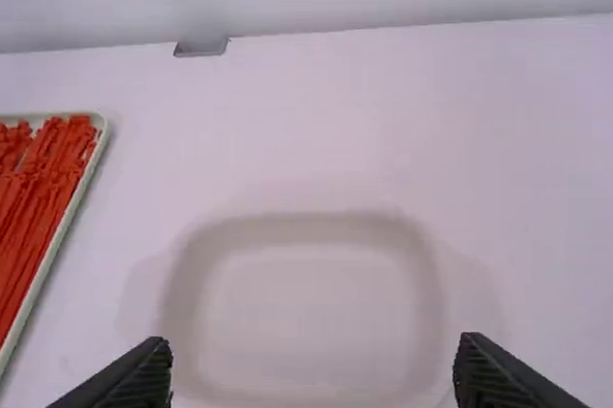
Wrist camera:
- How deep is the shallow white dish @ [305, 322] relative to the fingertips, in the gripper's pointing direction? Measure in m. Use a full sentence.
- Depth-wise, along the approach, the shallow white dish @ [305, 322] lies in front of the fingers by 0.15 meters.
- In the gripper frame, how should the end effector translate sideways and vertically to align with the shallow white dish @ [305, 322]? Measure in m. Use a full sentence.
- In the gripper's own frame, pointing the fingers straight at the shallow white dish @ [305, 322] calls for a shift of 0.01 meters left and 0.12 meters down.
